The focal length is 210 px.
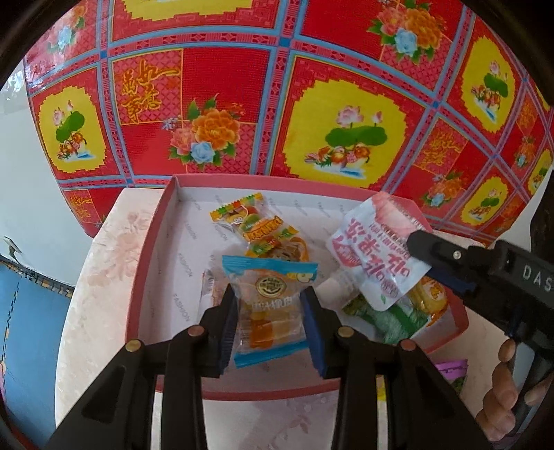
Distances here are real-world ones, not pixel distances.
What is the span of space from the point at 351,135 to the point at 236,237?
5.43 inches

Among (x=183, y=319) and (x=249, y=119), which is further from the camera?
(x=249, y=119)

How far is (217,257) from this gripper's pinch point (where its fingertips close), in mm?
56

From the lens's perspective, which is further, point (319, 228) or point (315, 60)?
point (319, 228)

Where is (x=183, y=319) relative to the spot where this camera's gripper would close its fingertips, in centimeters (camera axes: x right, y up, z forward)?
(-5.9, -2.3, 0.0)

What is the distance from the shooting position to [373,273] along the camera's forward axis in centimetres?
12.4

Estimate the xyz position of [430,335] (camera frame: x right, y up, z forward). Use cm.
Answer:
(15.9, -9.8, 14.5)

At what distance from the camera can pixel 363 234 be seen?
0.138 metres

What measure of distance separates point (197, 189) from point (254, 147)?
0.065 m

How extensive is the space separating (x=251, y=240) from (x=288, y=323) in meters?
0.069

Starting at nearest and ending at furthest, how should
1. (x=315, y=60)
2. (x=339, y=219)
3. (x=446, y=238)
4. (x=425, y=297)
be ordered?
1. (x=315, y=60)
2. (x=425, y=297)
3. (x=339, y=219)
4. (x=446, y=238)

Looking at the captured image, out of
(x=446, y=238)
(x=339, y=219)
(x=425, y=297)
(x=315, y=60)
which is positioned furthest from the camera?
(x=446, y=238)

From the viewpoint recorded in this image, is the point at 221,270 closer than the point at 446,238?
Yes

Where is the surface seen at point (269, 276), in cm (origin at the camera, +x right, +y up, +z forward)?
(0.1, -2.2, 11.4)

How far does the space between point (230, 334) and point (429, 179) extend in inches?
10.26

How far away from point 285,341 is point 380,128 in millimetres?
187

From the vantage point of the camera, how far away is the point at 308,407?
10.6cm

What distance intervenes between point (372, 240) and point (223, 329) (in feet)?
0.357

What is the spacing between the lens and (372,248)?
0.131 m

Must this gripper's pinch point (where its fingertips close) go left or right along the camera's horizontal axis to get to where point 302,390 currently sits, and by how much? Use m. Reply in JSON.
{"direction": "right", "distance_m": 0.019}

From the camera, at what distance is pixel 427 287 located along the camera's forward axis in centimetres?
15.4

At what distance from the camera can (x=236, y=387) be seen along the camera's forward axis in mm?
109

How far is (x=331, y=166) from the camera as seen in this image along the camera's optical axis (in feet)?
0.632

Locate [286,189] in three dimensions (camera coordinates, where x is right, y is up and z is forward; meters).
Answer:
(0.018, 0.045, 0.203)

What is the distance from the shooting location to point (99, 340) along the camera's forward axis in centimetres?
10.2

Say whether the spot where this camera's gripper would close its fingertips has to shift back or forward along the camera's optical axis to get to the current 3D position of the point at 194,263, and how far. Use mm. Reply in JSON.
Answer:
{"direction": "forward", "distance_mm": 27}

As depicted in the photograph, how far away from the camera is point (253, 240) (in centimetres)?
15.6
